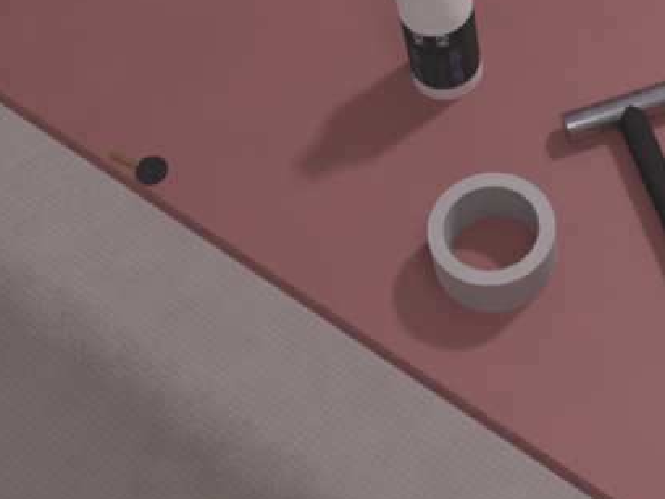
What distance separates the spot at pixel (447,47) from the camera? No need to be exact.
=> Approx. 46 inches.
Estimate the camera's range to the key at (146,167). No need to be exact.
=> Approx. 50 inches.
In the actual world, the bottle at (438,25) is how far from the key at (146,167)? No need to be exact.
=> Approx. 11 inches.
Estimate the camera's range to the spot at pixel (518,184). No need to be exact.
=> Approx. 45 inches.
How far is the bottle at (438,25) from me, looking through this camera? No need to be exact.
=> Approx. 45 inches.
